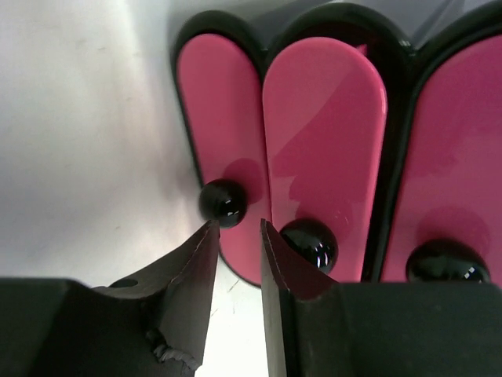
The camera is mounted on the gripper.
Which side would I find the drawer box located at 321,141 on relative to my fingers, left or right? Right.
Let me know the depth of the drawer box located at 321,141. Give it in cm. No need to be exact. 13cm.
